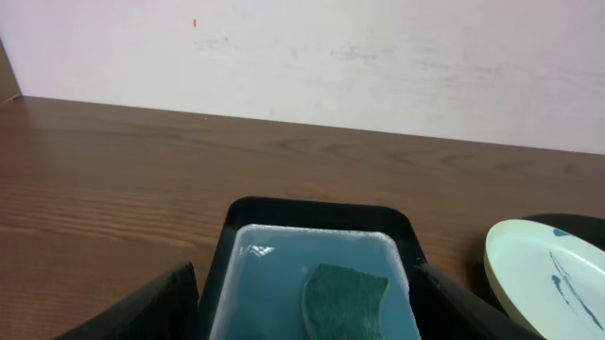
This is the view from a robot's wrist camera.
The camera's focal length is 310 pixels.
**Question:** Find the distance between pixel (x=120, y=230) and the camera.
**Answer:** around 32.0cm

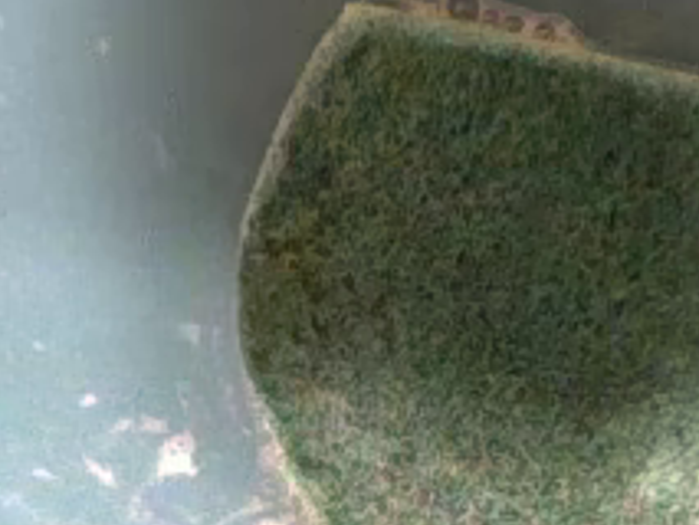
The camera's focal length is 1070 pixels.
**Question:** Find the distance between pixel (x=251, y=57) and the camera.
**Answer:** around 13.8cm

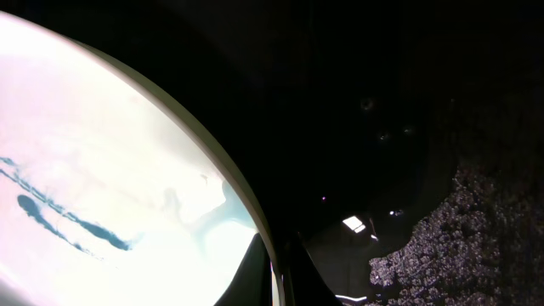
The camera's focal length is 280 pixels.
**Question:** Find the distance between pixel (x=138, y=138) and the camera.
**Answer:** around 10.0cm

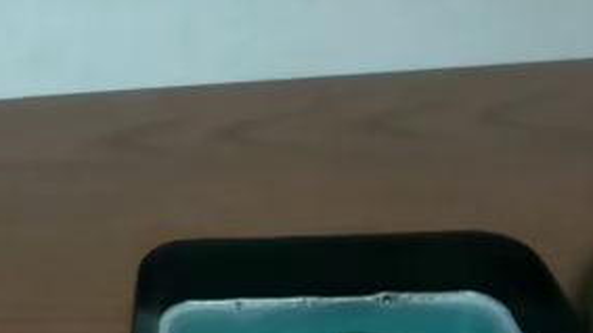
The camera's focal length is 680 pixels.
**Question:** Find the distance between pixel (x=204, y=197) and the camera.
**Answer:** around 44.5cm

